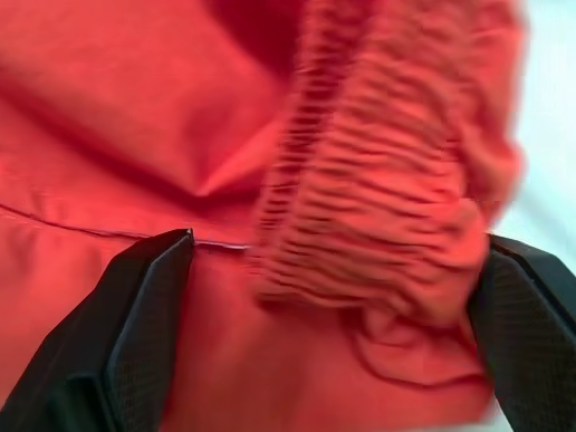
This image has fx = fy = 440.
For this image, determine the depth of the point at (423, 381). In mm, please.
91 mm or so.
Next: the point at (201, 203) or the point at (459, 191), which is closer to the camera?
The point at (459, 191), it seems.
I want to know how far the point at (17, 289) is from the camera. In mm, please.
Estimated at 88 mm.
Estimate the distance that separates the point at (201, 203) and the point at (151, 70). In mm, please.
Close to 31 mm.
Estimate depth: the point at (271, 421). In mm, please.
The depth is 91 mm.
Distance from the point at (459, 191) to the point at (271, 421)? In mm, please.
That's roughly 59 mm.
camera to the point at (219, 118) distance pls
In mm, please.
The depth is 97 mm.
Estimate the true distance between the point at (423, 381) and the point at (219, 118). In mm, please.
approx 70 mm
